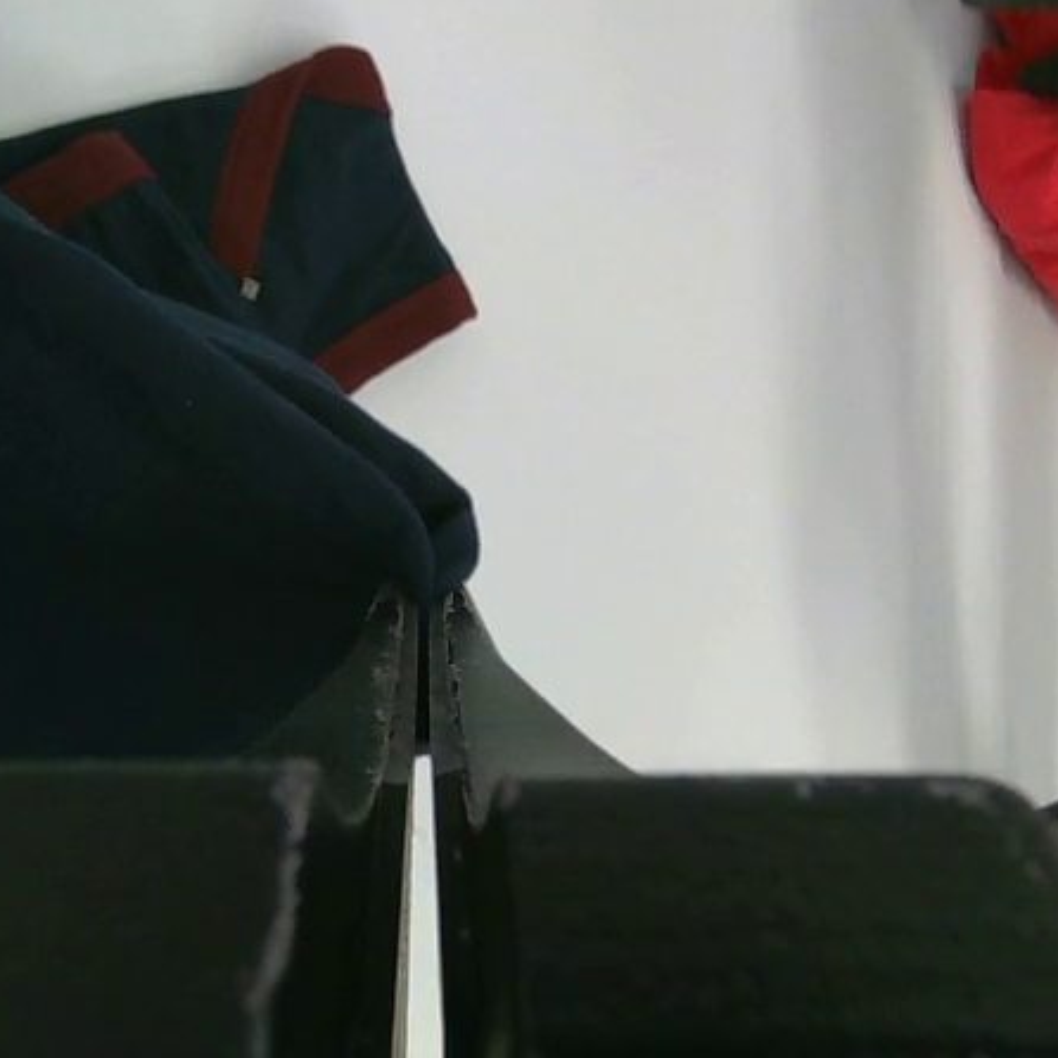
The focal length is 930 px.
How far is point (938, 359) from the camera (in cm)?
45.9
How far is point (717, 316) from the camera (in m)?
0.384
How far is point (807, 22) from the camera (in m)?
0.406
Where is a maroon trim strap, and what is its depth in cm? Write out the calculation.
Position in the image: (98, 167)
Opposite edges: (62, 153), (92, 207)
Span in pixels = sqrt((92 - 62)^2 + (207 - 153)^2) = 62 px
Physical span ≈ 1.6 cm
Depth = focal length * physical span / span in pixels = 930 * 1.6 / 62 = 24.0 cm
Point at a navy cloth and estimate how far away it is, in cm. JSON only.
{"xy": [8, 506], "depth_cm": 18.7}
